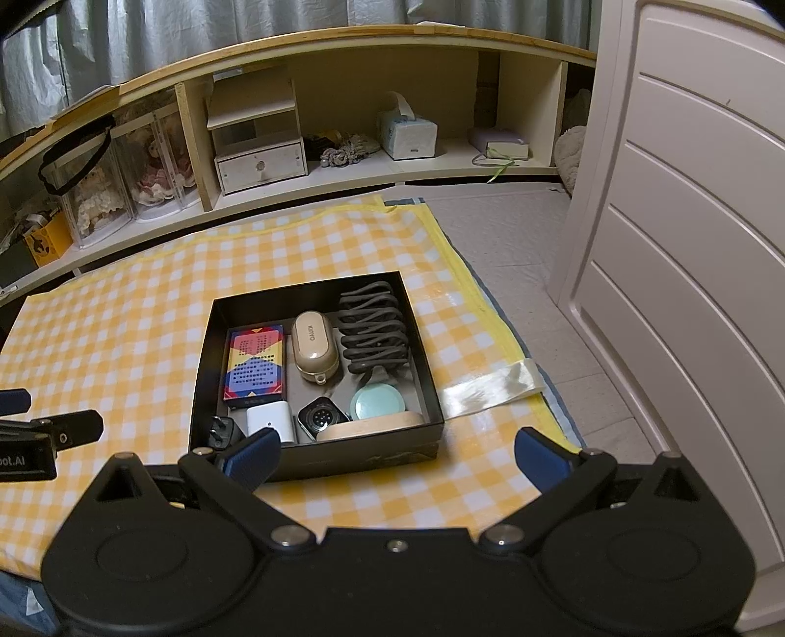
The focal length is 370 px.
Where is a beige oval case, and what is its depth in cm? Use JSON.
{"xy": [317, 361], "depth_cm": 33.7}
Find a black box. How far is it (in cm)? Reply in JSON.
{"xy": [279, 304], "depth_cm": 37.3}
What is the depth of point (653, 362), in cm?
30.4
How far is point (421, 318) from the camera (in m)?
0.415
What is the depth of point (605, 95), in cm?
27.2
